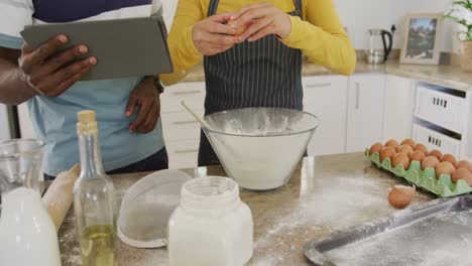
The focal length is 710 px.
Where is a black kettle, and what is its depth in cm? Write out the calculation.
Position in the image: (378, 45)
Edges: (375, 62), (382, 29)
Span in the image = sqrt((382 - 375)^2 + (62 - 29)^2) = 34 px
Real span: about 16.9 cm
Distance from the camera = focal length * real span / span in the image = 710 * 16.9 / 34 = 352.9 cm
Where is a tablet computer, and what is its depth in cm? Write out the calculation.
Position in the image: (112, 44)
Edges: (21, 32), (168, 54)
Span in the image = sqrt((168 - 21)^2 + (54 - 32)^2) = 149 px
Real span: about 28.5 cm
Distance from the camera = focal length * real span / span in the image = 710 * 28.5 / 149 = 135.8 cm
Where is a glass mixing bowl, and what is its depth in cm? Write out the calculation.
Position in the image: (260, 143)
Edges: (213, 146), (309, 141)
Span in the image = sqrt((309 - 213)^2 + (146 - 141)^2) = 96 px
Real span: about 18.9 cm
Distance from the camera = focal length * real span / span in the image = 710 * 18.9 / 96 = 139.8 cm
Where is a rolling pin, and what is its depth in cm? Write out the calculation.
Position in the image: (61, 194)
Edges: (55, 229), (76, 164)
Span in the image = sqrt((76 - 55)^2 + (229 - 164)^2) = 68 px
Real span: about 12.5 cm
Distance from the camera = focal length * real span / span in the image = 710 * 12.5 / 68 = 130.5 cm
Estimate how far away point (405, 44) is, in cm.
349.0
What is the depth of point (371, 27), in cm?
360.2
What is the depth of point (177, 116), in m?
3.054
